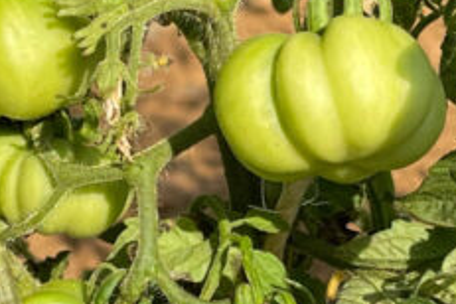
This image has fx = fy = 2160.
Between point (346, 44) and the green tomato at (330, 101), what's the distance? 20 millimeters
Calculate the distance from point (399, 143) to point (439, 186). 74 millimeters
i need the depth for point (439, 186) 799 millimeters
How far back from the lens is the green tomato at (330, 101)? 716 millimeters
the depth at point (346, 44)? 718 millimeters
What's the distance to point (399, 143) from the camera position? 729 millimeters
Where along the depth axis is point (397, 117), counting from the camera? 718 millimeters
